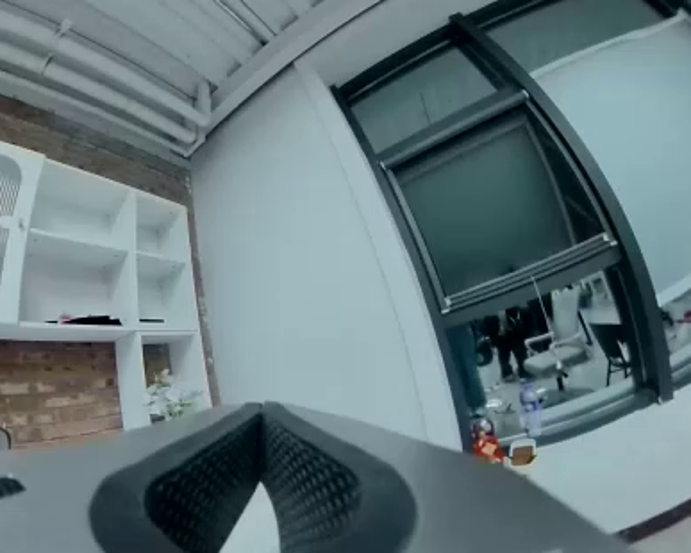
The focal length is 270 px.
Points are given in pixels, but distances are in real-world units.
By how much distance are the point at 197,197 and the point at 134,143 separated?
1.890 ft

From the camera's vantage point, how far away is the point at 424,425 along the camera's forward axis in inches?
37.32

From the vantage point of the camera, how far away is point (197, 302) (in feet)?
4.61

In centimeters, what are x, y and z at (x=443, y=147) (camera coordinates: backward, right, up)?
(-136.6, 53.8, 65.8)

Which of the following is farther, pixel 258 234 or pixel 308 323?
pixel 258 234

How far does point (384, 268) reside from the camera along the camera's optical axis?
1087mm

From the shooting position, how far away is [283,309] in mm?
1239

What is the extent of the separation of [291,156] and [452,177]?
0.84 metres

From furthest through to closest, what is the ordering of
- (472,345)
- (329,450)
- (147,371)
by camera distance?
(472,345) → (147,371) → (329,450)

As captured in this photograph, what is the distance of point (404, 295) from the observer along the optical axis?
1045 mm

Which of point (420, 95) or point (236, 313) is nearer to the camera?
point (236, 313)

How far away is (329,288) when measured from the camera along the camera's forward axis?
1.17m

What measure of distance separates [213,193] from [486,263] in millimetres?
1616

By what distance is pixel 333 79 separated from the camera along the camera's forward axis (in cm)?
157.8

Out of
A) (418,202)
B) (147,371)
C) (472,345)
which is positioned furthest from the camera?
(418,202)

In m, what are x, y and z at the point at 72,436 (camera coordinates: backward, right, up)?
(-0.577, -0.956, -0.635)

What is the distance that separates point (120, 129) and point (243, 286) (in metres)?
1.31

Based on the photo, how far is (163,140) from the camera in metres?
1.34

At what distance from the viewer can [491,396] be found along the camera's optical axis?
122.1cm

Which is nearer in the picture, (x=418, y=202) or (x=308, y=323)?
(x=308, y=323)

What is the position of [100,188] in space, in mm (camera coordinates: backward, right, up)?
(-787, -999, 386)

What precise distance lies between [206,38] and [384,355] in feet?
6.64

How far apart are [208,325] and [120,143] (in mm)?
1313
